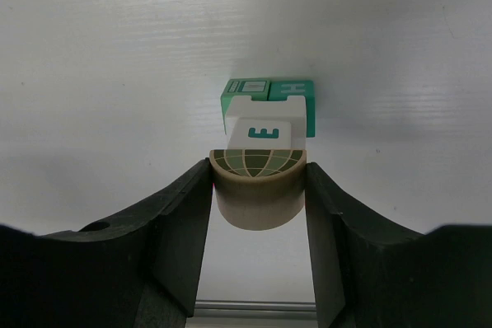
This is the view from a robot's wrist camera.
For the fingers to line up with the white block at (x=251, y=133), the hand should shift 0.4 cm to the left.
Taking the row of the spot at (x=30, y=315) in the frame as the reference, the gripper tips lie above it.
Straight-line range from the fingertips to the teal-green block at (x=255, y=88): 7.5 cm.
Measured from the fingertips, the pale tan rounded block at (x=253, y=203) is 2.1 cm away.
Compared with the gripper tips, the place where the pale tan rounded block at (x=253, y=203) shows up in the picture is lower.
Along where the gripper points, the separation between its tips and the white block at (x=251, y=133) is 2.0 cm.
